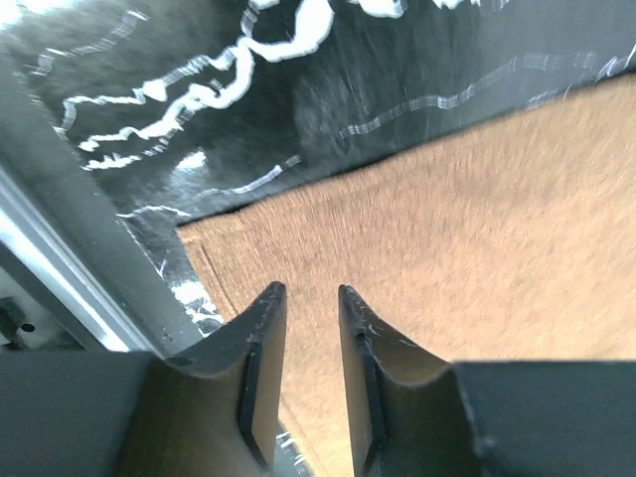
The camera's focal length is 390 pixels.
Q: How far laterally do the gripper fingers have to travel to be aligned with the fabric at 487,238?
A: 10.5 cm right to line up with the fabric at 487,238.
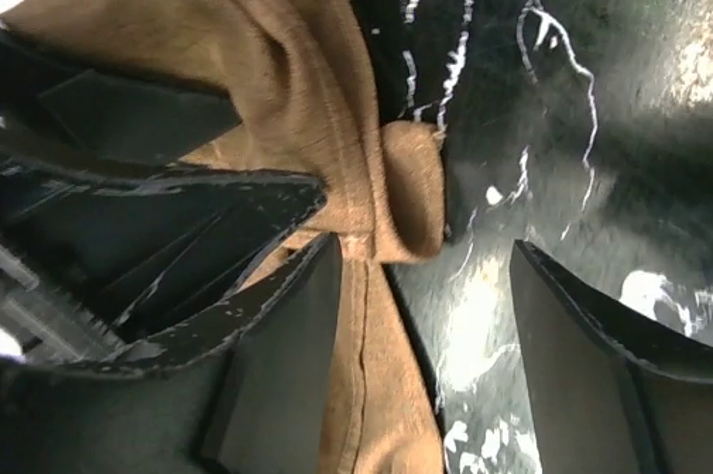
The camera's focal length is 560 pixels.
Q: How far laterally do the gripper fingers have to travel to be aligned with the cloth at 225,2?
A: 7.0 cm left to line up with the cloth at 225,2.
